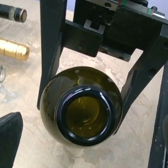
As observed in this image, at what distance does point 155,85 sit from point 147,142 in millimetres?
148

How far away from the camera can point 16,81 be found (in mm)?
444

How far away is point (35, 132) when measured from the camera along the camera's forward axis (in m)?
0.371

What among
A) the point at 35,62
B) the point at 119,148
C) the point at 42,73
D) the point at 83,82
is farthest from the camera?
the point at 35,62

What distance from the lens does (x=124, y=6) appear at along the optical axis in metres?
0.190

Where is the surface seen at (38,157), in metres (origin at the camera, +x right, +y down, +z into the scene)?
(-0.063, 0.102, 0.343)

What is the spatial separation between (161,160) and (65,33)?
0.825ft

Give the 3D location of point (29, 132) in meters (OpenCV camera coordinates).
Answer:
(-0.082, 0.073, 0.370)

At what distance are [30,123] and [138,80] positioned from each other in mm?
215

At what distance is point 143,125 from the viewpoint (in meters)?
0.408

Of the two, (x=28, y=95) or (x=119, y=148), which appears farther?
(x=28, y=95)

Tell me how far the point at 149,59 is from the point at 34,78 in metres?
0.289

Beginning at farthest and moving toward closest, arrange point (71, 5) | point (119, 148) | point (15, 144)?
point (71, 5), point (119, 148), point (15, 144)

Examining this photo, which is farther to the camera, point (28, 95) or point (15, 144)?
point (28, 95)

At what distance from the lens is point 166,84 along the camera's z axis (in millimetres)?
495

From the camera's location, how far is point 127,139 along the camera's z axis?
382 mm

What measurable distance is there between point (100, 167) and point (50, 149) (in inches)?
3.05

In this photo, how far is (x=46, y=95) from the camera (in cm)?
20.1

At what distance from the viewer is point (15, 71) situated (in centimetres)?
46.4

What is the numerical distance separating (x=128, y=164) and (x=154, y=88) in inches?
7.36

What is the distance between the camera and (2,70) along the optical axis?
14.68 inches

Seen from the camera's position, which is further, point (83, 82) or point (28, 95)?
point (28, 95)

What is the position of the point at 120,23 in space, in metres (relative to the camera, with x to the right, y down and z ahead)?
(0.032, -0.053, 0.208)
